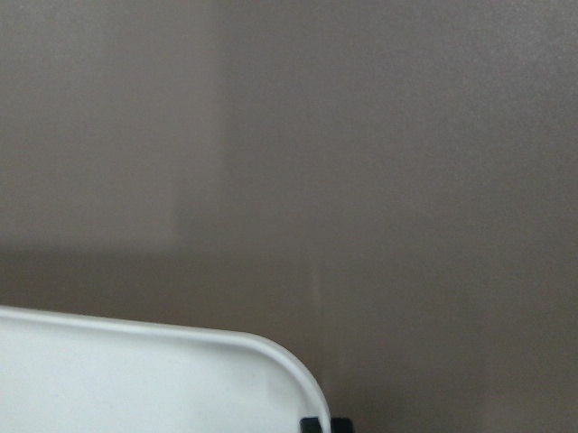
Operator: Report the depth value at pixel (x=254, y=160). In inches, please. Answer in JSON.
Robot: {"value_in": 8.0}
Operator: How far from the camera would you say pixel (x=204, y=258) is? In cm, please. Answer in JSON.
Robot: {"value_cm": 21.2}
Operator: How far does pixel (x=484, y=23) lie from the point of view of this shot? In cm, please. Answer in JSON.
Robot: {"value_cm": 17.2}
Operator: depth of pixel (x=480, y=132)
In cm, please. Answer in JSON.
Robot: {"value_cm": 17.4}
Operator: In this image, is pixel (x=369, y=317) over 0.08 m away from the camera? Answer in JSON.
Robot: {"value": true}
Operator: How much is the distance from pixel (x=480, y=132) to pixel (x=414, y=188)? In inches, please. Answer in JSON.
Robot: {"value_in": 1.4}
